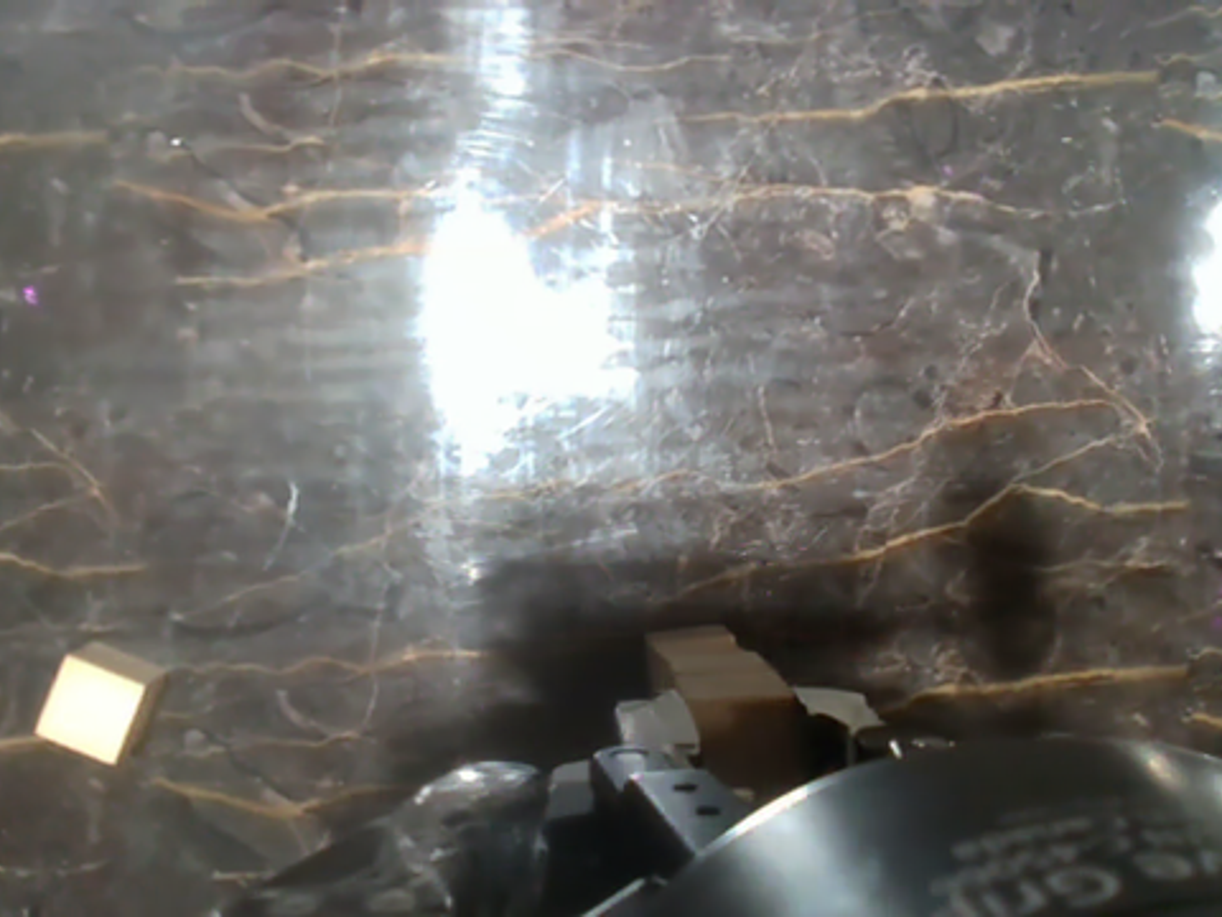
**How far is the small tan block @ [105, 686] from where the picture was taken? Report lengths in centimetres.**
I'd say 26.4 cm.

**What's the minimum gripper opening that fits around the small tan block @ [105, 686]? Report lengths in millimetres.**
I'd put it at 22 mm.

